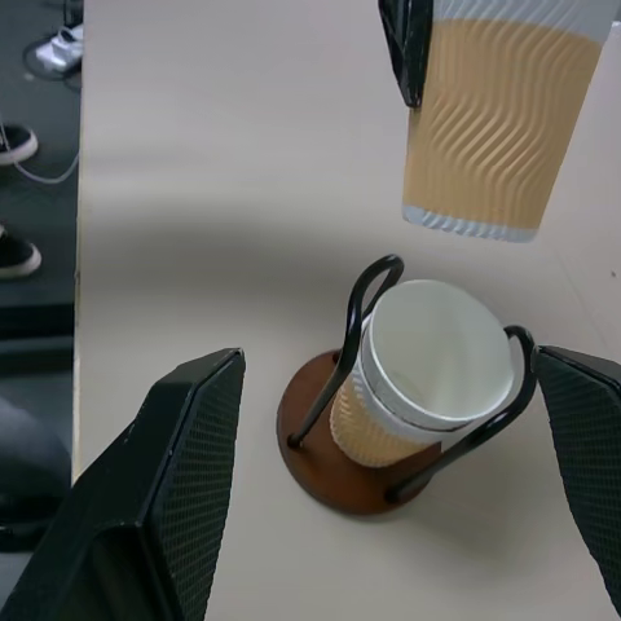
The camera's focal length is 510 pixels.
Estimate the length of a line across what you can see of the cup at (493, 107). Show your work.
Real size: about 5.3 cm
Opposite edges: (424, 93), (574, 124)
Apparent size = sqrt((574 - 424)^2 + (124 - 93)^2) = 153 px
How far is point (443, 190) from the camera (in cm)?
17.9
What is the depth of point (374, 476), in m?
0.290
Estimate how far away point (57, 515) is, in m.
0.060
